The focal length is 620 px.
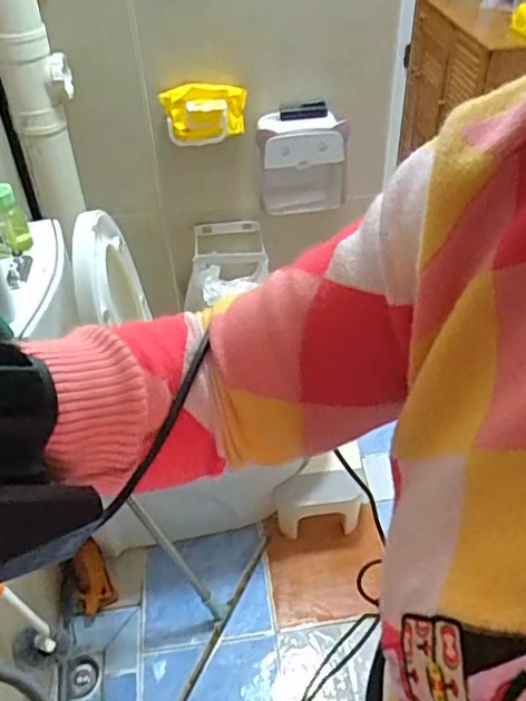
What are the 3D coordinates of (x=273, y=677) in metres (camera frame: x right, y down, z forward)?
(0.022, 0.671, 1.282)

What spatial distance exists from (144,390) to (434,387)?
0.457 feet

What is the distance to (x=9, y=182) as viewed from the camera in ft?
3.76

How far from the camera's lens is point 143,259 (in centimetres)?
166.0

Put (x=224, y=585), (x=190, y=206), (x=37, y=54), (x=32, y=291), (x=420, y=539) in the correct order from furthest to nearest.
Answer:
(x=190, y=206) > (x=224, y=585) > (x=37, y=54) > (x=32, y=291) > (x=420, y=539)

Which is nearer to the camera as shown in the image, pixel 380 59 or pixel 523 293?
pixel 523 293

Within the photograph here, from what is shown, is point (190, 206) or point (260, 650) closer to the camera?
point (260, 650)

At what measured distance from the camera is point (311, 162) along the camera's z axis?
141.3 cm

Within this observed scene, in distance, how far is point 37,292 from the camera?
111.2cm

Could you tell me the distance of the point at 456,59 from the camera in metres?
2.15

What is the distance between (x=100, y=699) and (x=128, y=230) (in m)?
1.05

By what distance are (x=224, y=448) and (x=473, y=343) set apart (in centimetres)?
16.5

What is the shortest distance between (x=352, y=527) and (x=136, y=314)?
715mm

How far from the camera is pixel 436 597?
0.24m

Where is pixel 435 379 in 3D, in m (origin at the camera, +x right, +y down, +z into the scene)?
(0.072, 0.012, 0.256)

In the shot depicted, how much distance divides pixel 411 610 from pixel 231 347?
161mm

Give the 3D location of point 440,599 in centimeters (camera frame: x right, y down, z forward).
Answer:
(6.8, 9.5, 23.6)

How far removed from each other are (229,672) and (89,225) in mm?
933

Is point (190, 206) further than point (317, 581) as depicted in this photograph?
Yes

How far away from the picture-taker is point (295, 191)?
148.3 cm

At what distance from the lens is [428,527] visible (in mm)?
256

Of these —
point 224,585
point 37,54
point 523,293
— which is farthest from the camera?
point 224,585

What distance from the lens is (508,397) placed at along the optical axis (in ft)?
0.74
